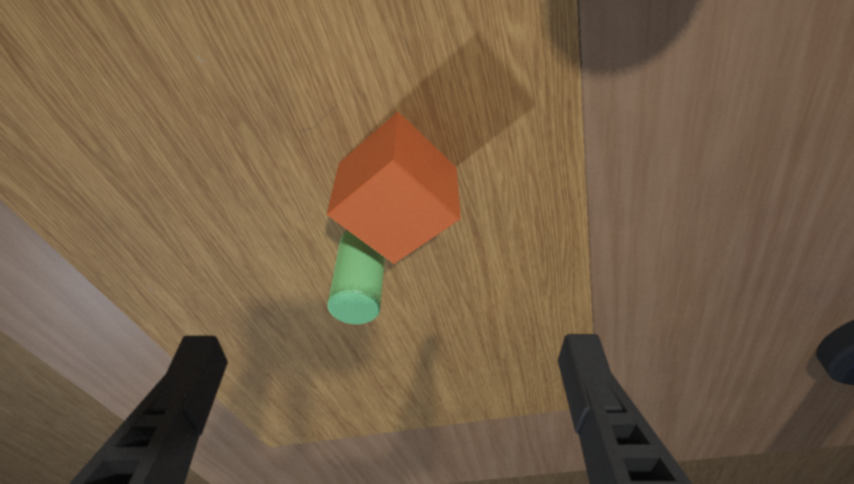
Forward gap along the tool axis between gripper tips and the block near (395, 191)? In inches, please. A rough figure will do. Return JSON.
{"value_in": 5}
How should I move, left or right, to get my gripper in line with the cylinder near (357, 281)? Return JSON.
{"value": "left"}
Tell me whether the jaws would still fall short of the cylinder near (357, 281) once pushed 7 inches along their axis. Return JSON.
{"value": false}
